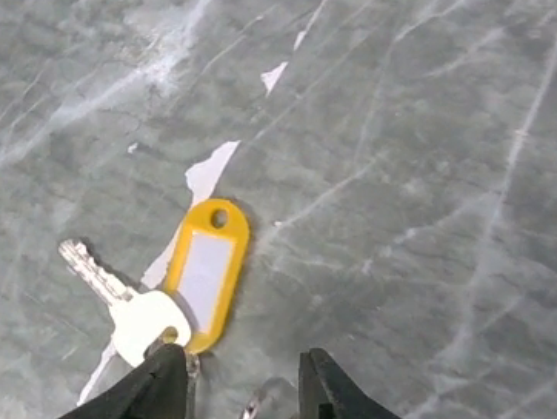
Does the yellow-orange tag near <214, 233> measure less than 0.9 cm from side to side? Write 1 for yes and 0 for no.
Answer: 0
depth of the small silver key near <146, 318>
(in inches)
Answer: 7.5 in
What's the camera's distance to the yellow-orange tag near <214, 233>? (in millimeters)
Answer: 188 mm
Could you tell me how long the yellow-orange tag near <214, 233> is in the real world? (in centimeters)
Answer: 3.8 cm
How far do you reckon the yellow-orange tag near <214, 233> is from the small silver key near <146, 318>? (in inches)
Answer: 1.3 in
